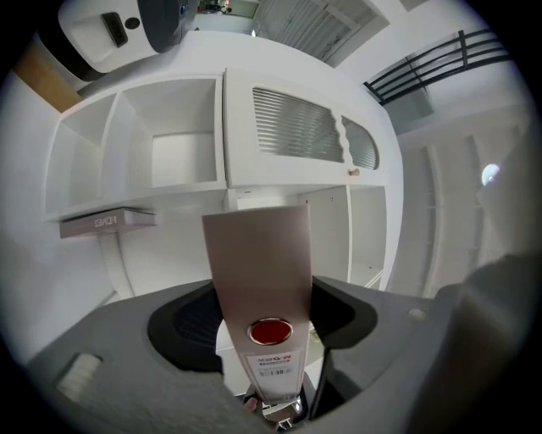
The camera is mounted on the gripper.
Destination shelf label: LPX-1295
(1) The box near (257, 264) and pixel (369, 251): which one is nearer to the camera?
Solution: box near (257, 264)
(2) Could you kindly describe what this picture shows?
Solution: A wide-angle view shows a gripper holding a pinkish box in front of a white shelving unit that has another box on one of its shelves.
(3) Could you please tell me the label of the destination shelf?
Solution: The destination shelf label is LPX-1295.
(4) Let me check the distance from pixel (369, 251) to the box near (257, 264). [m] Digits only.
Solution: 0.735
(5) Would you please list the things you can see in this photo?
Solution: I can see a gripper, a pinkish box with a red oval and a white label, another box on a shelf, a white shelving unit with a ribbed-panel door, a black railing, and a white and black object at the top left.
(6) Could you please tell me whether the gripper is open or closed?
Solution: Closed around a box.
